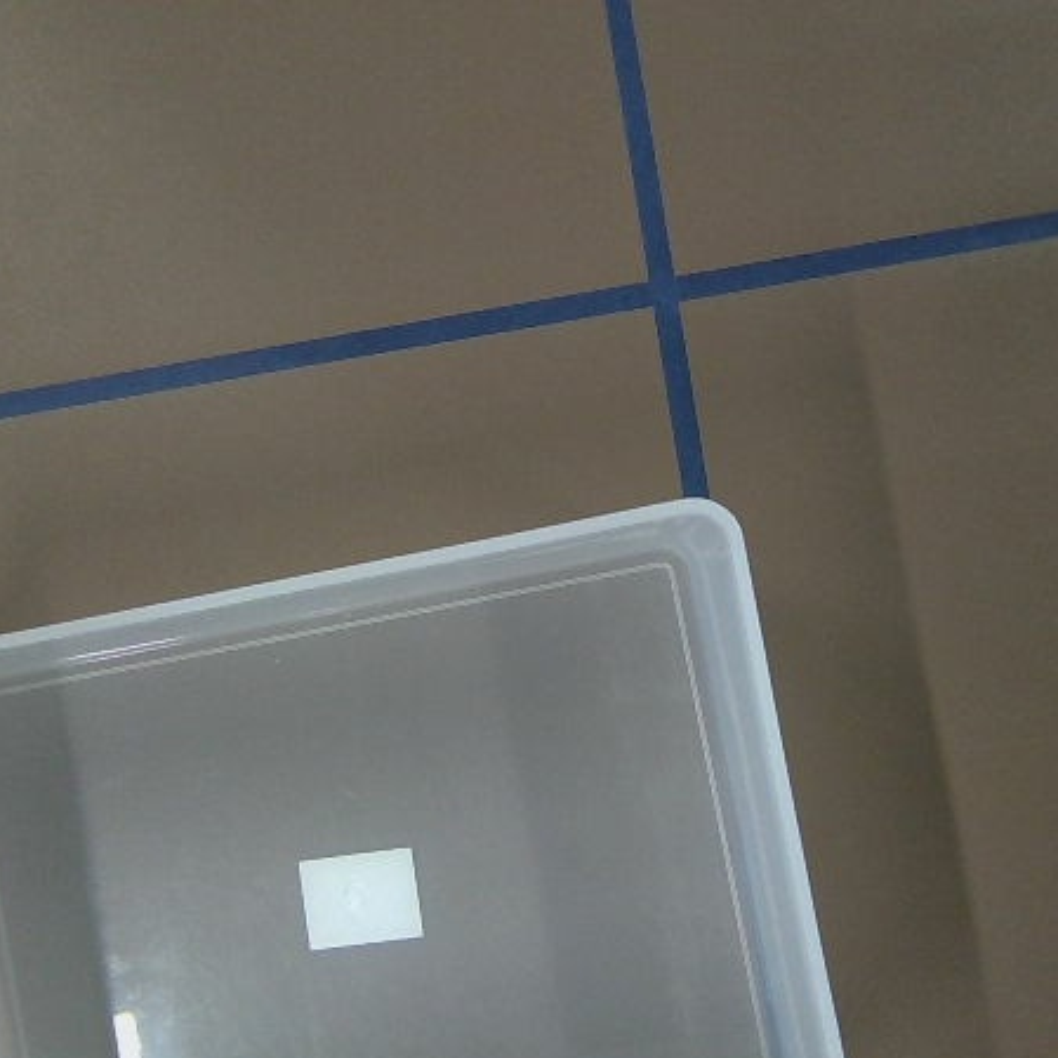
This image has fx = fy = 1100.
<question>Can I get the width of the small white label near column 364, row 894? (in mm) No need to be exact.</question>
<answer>44 mm</answer>
